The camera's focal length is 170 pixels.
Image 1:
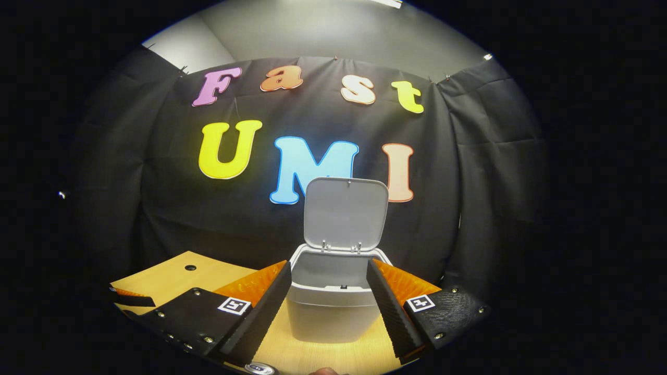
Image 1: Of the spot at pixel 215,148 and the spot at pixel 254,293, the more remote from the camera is the spot at pixel 215,148.
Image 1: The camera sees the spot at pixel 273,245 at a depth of 617 millimeters.
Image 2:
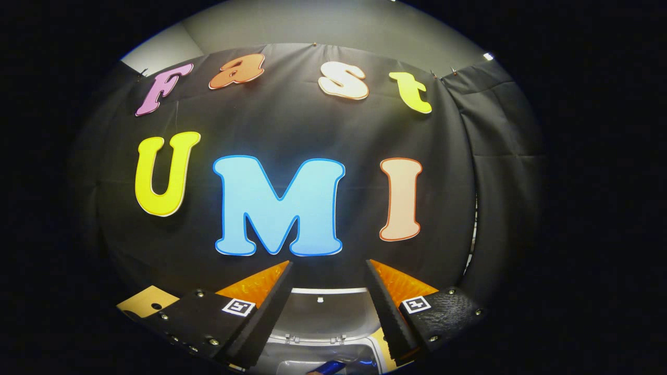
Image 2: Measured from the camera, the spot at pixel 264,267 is 376 millimeters away.
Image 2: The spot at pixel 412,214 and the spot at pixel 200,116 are 755 millimeters apart.
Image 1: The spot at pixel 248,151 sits 591 millimeters from the camera.
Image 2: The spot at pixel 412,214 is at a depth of 469 millimeters.
